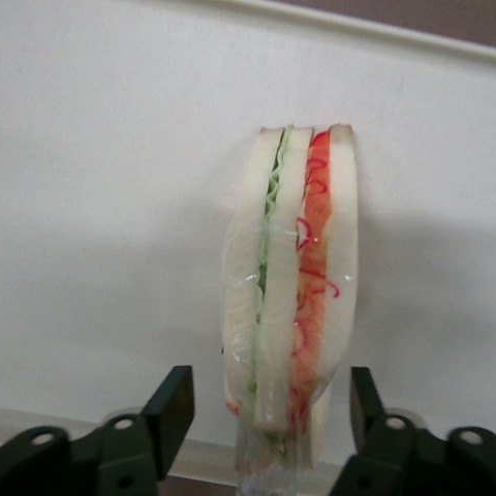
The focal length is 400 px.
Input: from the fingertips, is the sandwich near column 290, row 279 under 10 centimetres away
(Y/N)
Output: Y
